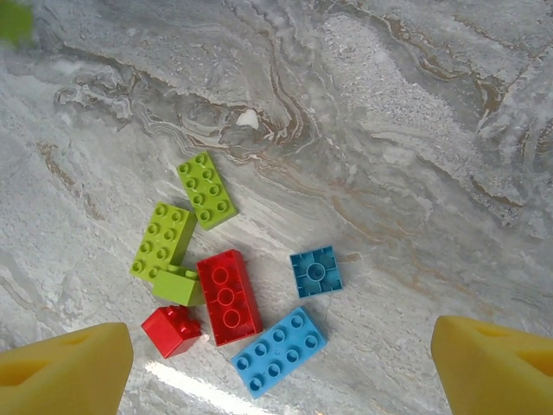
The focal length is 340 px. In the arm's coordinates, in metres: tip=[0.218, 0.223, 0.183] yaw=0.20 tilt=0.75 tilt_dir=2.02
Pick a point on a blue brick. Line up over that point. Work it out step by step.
Blue brick: pixel (295, 339)
Going straight down, the gripper lands at: (332, 316)
Error right in the picture ≈ -0.024 m
Error up in the picture ≈ -0.014 m
Picture right, in the arm's axes = (cos(yaw), sin(yaw)) = (cos(0.20), sin(0.20)) = (0.980, 0.199)
Picture up, in the arm's axes = (-sin(yaw), cos(yaw)) = (-0.199, 0.980)
Move = error right × picture right + error up × picture up = -0.024 × (0.980, 0.199) + (-0.014) × (-0.199, 0.980) = (-0.021, -0.018) m
Target = tip + move = (0.218, 0.223) + (-0.021, -0.018) = (0.197, 0.205) m
Distance to move = √((-0.021)² + (-0.018)²) = 0.028 m
Lined up before moving (within 0.02 m)? 0.028 ≥ 0.02, so no
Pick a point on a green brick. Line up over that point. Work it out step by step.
Green brick: pixel (212, 203)
Going straight down, the gripper lands at: (332, 316)
Error right in the picture ≈ -0.093 m
Error up in the picture ≈ 0.091 m
Picture right, in the arm's axes = (cos(yaw), sin(yaw)) = (cos(0.20), sin(0.20)) = (0.980, 0.199)
Picture up, in the arm's axes = (-sin(yaw), cos(yaw)) = (-0.199, 0.980)
Move = error right × picture right + error up × picture up = -0.093 × (0.980, 0.199) + 0.091 × (-0.199, 0.980) = (-0.109, 0.071) m
Target = tip + move = (0.218, 0.223) + (-0.109, 0.071) = (0.109, 0.294) m
Distance to move = √((-0.109)² + 0.071²) = 0.130 m
Lined up before moving (within 0.02 m)? 0.130 ≥ 0.02, so no
